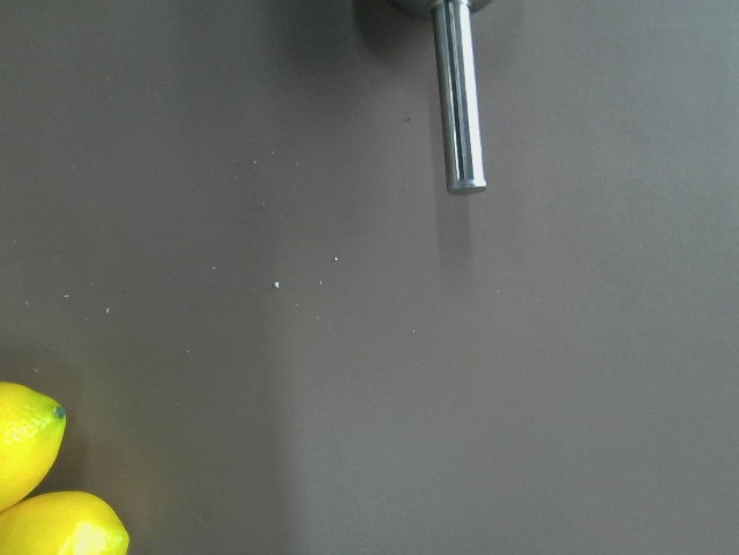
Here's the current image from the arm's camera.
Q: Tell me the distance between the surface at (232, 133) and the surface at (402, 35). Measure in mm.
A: about 112 millimetres
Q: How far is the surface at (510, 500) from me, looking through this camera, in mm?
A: about 319 millimetres
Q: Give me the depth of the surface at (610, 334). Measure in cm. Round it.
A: about 32 centimetres
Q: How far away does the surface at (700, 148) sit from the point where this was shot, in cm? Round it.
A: about 31 centimetres
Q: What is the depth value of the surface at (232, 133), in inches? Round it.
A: about 12 inches
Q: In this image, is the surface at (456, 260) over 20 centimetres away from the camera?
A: yes
